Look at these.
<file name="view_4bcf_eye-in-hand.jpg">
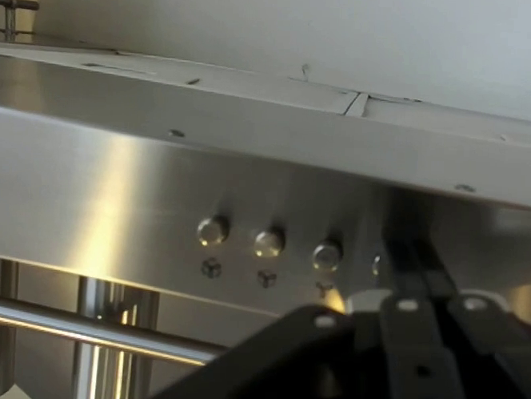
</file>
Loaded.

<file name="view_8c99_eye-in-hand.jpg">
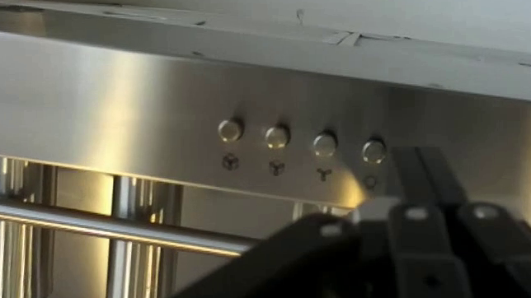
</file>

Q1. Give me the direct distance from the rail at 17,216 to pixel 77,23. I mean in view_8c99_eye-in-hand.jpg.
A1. Close to 3.8 inches.

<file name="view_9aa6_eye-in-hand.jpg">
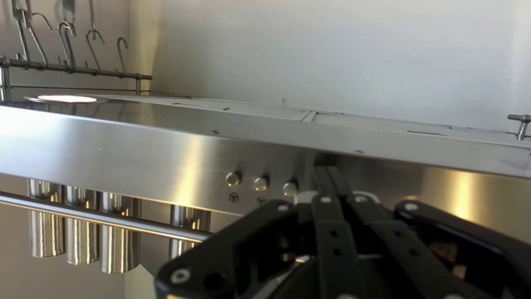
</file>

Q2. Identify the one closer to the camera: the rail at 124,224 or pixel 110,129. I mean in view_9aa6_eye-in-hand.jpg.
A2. Pixel 110,129 sits closer.

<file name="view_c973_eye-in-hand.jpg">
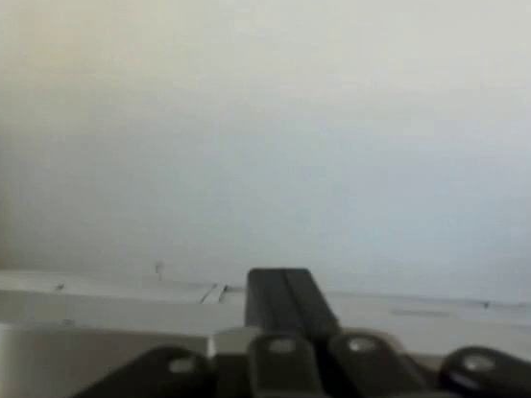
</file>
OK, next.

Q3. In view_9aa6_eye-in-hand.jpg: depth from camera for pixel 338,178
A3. I'd say 5.9 inches.

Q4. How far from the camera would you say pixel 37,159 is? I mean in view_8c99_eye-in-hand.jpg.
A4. Maybe 9.4 inches.

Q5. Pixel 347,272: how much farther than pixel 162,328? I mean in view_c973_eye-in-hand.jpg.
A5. Roughly 18.2 inches farther from the camera.

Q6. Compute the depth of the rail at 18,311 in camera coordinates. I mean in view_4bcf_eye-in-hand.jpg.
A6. About 8.7 inches.

